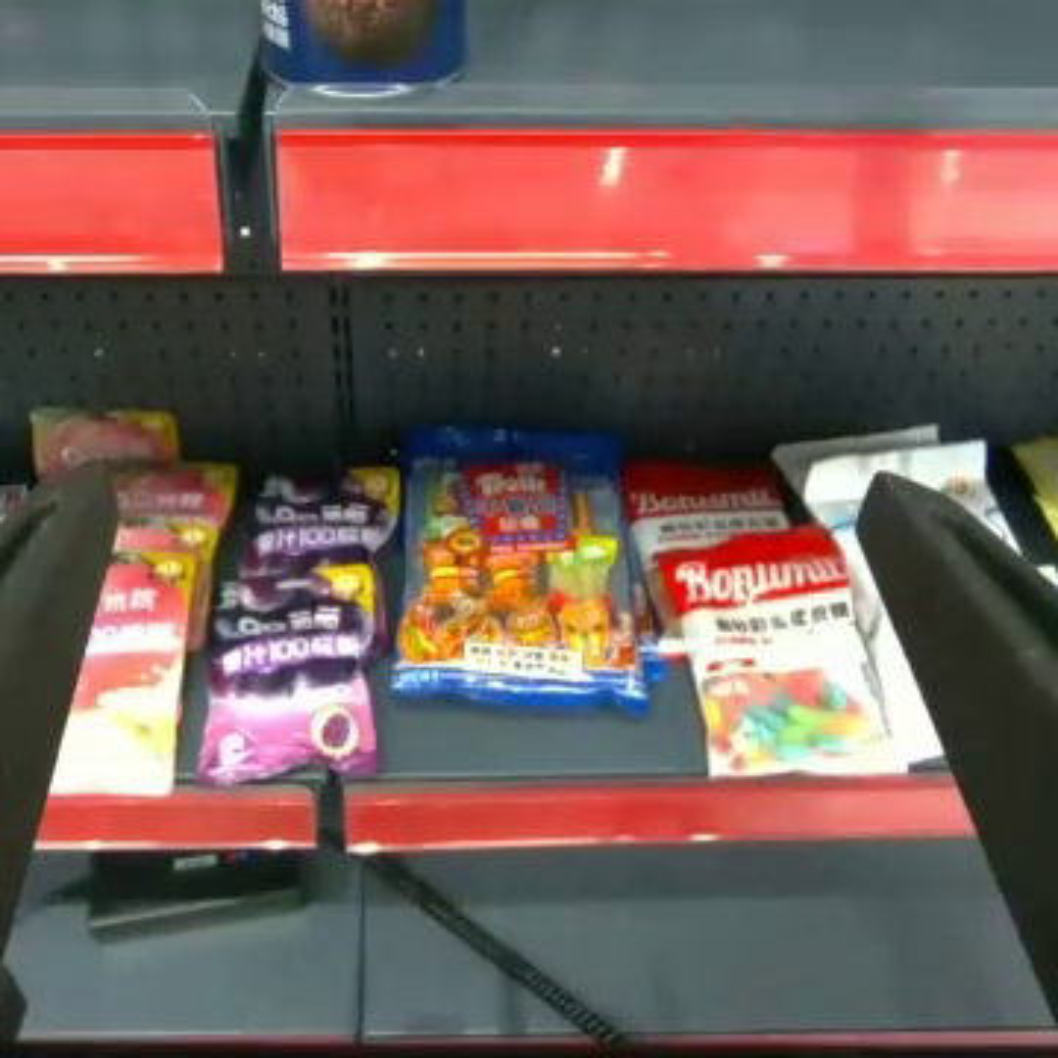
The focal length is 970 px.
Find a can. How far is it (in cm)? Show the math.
Location: (374, 45)
Edges: (263, 47), (465, 47)
Span in pixels = 465 − 263 = 202 px
True span ≈ 6.2 cm
Depth = focal length × true span / span in pixels = 970 × 6.2 / 202 = 29.8 cm
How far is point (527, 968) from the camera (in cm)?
87.2
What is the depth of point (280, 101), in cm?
28.1
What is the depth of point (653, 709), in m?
0.616
